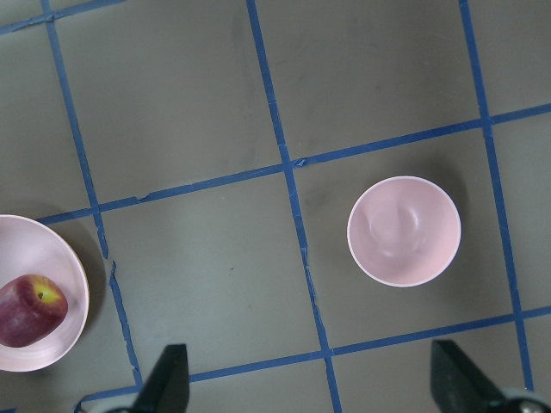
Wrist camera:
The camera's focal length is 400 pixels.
Along the hand's up/down axis, how far is the bowl at (405, 223) from the gripper's pointing line? In cm, please.
=> up 0.8 cm
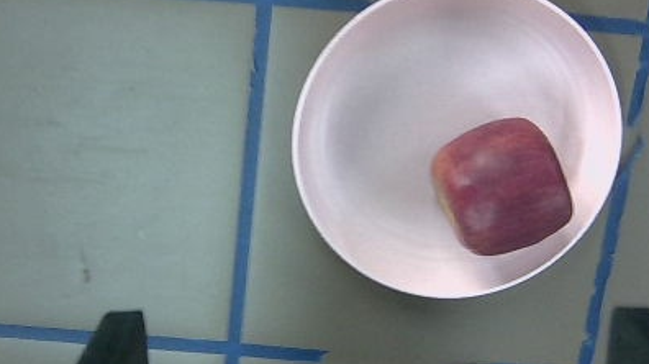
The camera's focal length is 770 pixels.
Along the hand's up/down axis, how far is the bowl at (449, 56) from the gripper's pointing line?
A) up 3.2 cm
B) down 3.2 cm
=> A
